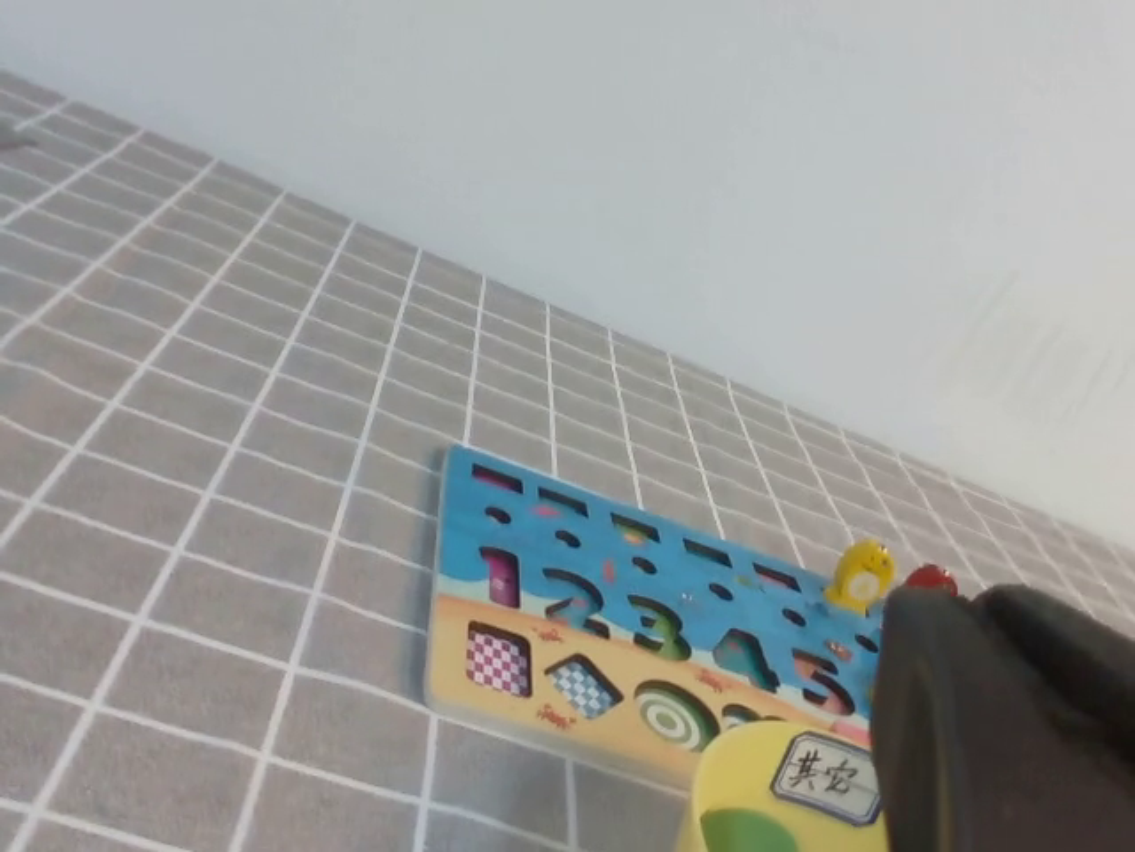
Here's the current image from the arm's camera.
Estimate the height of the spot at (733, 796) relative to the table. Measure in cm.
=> Around 2.5 cm.
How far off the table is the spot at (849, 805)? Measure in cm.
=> Around 3.0 cm.
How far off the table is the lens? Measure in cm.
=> Around 22.2 cm.
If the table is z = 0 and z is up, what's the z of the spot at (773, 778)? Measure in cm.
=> Around 3.0 cm.
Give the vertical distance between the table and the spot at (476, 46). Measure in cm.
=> Around 13.8 cm.
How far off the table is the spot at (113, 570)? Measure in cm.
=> Around 0.0 cm.
